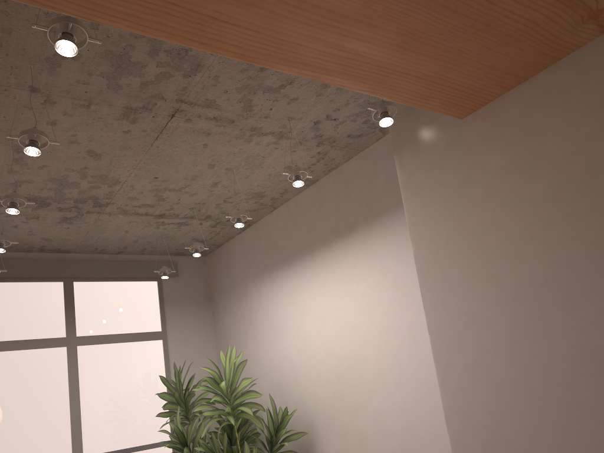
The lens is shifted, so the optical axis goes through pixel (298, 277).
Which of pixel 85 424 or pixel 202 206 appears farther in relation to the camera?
pixel 85 424

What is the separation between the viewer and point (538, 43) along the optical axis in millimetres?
1949

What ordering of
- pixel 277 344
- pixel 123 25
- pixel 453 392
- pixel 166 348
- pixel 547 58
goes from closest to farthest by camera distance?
pixel 123 25, pixel 547 58, pixel 453 392, pixel 277 344, pixel 166 348

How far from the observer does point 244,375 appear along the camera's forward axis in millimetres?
5713

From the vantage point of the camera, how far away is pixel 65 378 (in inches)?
208

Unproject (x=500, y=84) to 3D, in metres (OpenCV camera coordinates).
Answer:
(0.86, -0.82, 2.21)

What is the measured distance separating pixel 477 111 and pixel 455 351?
1.13 m

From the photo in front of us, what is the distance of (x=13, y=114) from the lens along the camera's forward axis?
2.96 meters

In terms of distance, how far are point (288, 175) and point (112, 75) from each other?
3.81ft

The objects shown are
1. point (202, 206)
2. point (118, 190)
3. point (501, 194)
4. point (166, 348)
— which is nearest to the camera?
point (501, 194)

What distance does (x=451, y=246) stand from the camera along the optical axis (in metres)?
2.53

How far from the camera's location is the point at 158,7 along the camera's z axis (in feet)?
4.94

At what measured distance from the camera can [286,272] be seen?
5.02 m

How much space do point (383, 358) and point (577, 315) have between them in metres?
2.01

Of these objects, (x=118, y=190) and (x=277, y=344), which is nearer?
(x=118, y=190)

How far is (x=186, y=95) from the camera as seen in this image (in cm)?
302

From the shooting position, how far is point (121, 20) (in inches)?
60.4

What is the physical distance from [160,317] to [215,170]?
8.19ft

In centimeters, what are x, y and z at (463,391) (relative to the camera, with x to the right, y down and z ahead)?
(79, 55, 247)

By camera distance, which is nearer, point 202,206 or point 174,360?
point 202,206

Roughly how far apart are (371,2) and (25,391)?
16.1ft

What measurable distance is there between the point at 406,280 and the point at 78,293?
3626 millimetres

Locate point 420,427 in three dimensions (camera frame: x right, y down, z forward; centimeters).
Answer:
(85, 105, 363)
